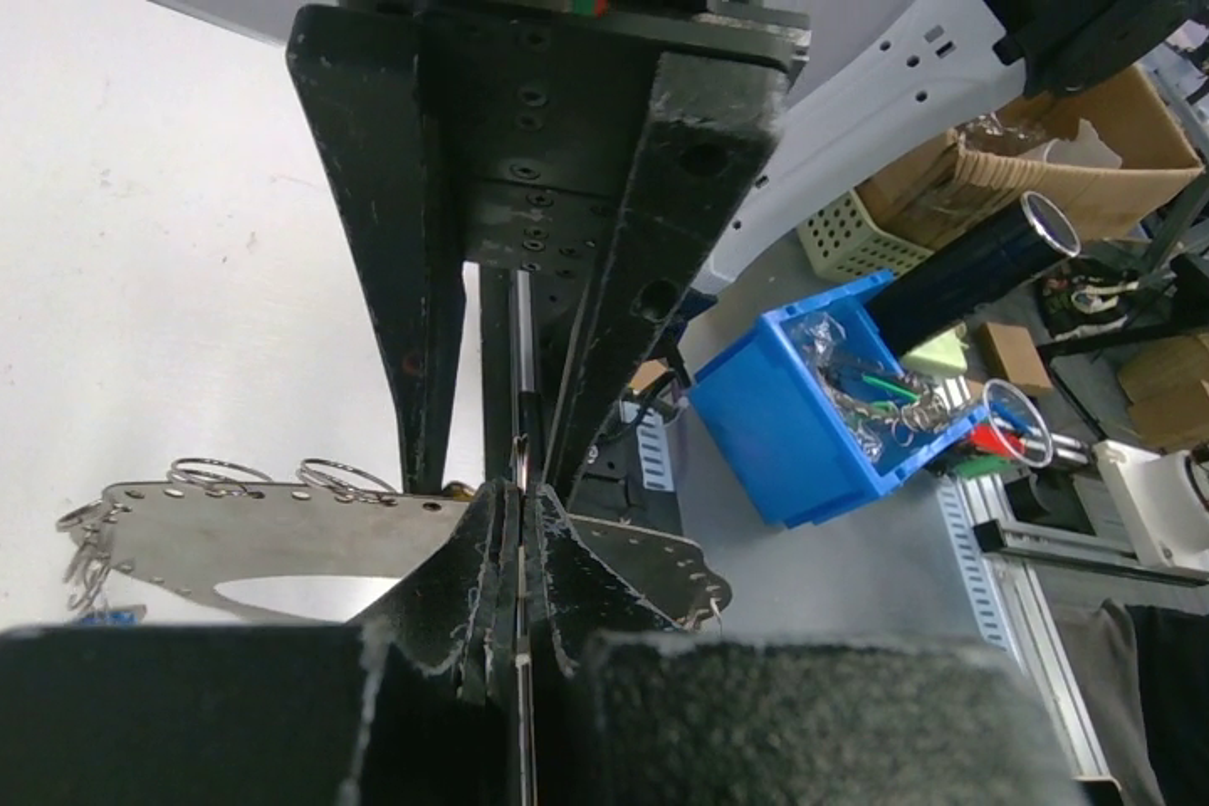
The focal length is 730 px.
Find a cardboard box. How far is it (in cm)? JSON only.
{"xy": [932, 193], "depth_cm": 68.0}
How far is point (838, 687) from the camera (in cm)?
3.2
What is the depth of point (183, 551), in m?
0.19
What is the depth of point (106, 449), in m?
0.39
